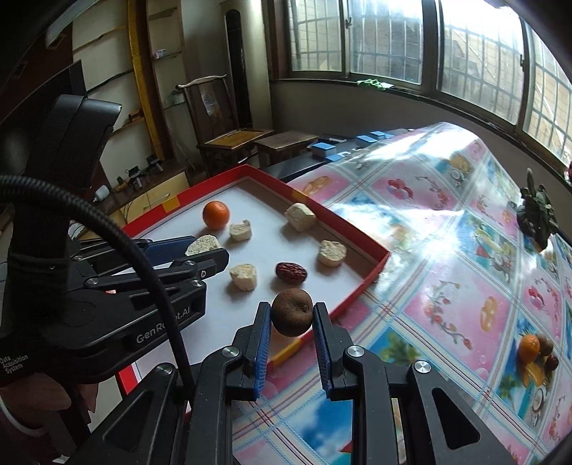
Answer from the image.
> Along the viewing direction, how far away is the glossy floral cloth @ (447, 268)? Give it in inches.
8.5 in
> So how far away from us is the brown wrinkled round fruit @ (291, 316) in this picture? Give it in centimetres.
10.8 cm
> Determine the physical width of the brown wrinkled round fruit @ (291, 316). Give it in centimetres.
2.2 cm
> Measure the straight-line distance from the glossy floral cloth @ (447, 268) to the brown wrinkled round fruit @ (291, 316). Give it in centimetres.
22.0 cm
